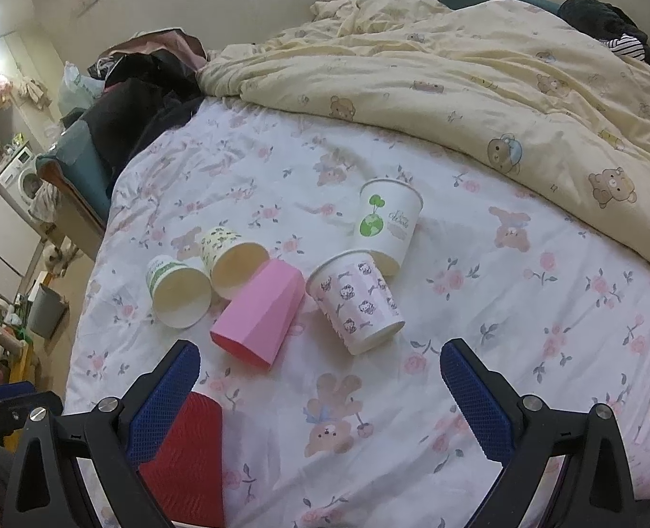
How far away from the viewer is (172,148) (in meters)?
0.59

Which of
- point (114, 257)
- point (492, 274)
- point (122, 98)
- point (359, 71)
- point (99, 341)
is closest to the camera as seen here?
point (492, 274)

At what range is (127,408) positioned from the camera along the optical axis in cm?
6.4

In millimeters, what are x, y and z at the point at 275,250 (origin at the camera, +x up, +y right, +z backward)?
(16, -60, -352)

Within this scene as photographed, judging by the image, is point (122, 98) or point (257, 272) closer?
point (257, 272)

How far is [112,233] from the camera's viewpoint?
44.7 centimetres

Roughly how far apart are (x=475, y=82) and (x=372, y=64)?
0.644ft

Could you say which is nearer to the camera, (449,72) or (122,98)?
(449,72)

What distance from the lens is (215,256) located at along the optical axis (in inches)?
11.21

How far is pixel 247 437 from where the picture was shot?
0.744 feet

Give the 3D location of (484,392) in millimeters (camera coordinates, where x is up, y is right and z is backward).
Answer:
(-39, 49, -74)

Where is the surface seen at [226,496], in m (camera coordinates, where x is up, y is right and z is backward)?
(-0.208, -0.086, -0.190)

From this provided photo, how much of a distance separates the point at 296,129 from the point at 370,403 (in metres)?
0.48

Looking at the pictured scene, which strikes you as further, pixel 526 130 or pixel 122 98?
pixel 122 98

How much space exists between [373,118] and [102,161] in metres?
0.61

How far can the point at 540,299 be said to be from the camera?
8.80 inches

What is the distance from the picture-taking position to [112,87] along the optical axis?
2.463 ft

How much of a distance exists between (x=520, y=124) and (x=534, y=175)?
0.07 metres

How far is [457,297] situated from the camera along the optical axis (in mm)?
259

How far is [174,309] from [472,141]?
41.7 cm

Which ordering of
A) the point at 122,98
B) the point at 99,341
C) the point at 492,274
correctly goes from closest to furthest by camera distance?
the point at 492,274, the point at 99,341, the point at 122,98

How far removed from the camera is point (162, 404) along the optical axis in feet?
0.25

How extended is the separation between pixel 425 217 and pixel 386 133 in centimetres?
18.9
